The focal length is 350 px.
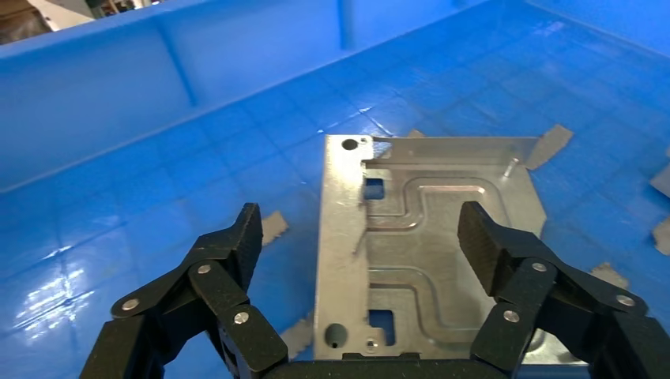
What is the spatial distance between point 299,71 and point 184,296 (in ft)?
1.05

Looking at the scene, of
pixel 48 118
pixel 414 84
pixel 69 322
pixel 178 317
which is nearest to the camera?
pixel 178 317

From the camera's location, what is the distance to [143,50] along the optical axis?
11.13 inches

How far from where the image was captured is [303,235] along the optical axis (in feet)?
0.82

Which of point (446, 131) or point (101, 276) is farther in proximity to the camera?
point (446, 131)

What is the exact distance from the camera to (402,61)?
15.59 inches

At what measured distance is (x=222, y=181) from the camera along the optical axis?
0.943 ft

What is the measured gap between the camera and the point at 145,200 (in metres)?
0.28

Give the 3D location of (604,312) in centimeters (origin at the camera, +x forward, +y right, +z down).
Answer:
(9.5, 7.5, 3.3)

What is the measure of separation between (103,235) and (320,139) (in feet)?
0.62

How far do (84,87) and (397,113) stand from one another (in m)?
0.27

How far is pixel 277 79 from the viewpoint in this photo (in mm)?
371

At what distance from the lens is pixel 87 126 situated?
297 mm

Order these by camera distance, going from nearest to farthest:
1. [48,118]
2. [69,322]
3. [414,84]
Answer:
[69,322] < [48,118] < [414,84]

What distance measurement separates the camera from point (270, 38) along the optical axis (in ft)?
1.10

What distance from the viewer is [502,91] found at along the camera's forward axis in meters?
0.35

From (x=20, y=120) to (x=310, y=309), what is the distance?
0.27 meters

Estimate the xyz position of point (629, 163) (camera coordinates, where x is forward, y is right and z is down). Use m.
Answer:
(0.280, 0.242, -0.025)

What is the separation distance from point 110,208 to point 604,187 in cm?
39.1

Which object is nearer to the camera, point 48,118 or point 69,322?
point 69,322

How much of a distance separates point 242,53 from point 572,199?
312 mm

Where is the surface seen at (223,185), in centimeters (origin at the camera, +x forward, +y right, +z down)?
(28.5, -9.3, -0.7)

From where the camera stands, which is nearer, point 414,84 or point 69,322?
point 69,322
